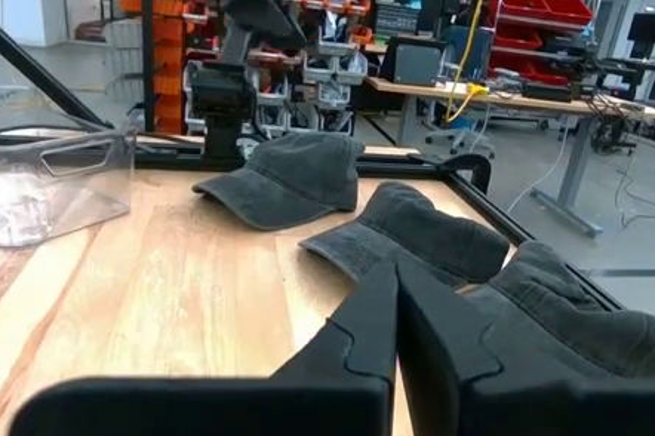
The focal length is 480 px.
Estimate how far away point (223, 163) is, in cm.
73.6
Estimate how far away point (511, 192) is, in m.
3.73
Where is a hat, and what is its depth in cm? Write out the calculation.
Pixel: (294, 183)
Edge pixels: (218, 199), (354, 164)
Span in pixels = √((354 - 218)² + (199 - 164)²) = 140 px
Actual span ≈ 18.1 cm
Distance from the camera = focal length × actual span / span in pixels = 480 × 18.1 / 140 = 62.1 cm
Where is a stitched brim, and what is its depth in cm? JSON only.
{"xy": [261, 202], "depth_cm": 59.3}
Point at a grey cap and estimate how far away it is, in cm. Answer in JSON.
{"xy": [606, 343], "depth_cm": 37.2}
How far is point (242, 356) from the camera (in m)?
0.37
